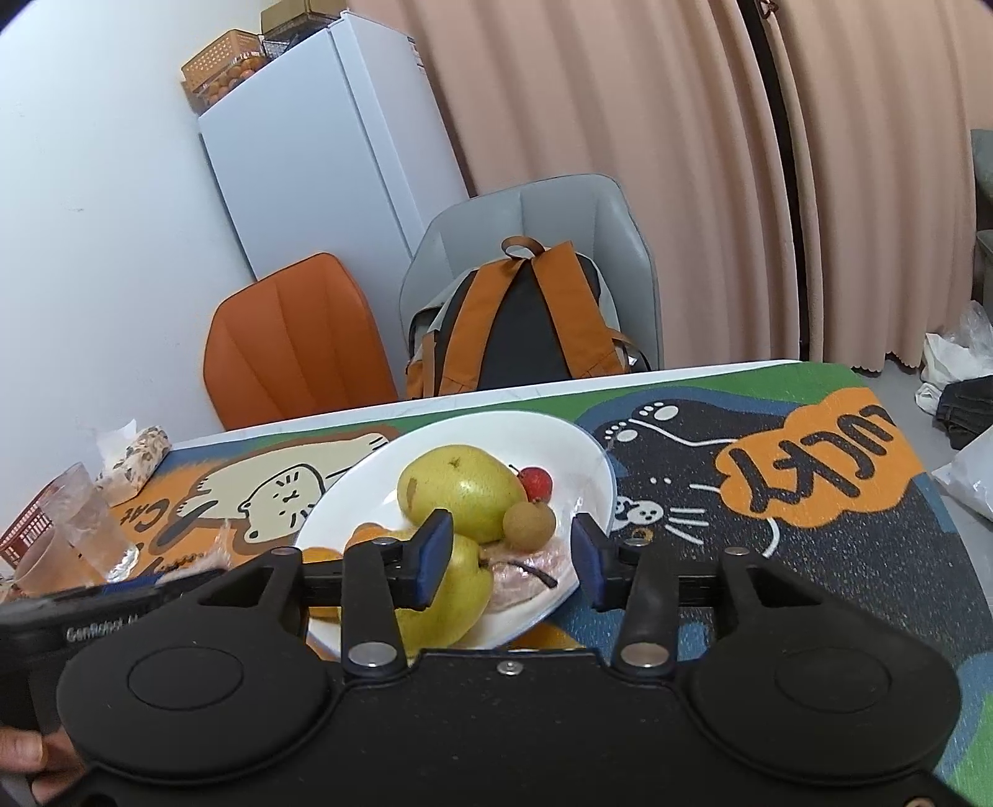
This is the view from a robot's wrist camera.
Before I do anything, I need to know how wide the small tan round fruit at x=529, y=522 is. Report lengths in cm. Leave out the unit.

2.6

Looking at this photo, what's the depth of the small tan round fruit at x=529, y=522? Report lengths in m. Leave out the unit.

0.223

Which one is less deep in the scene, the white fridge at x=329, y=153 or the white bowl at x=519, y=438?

white bowl

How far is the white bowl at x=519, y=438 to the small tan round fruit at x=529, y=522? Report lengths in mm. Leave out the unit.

104

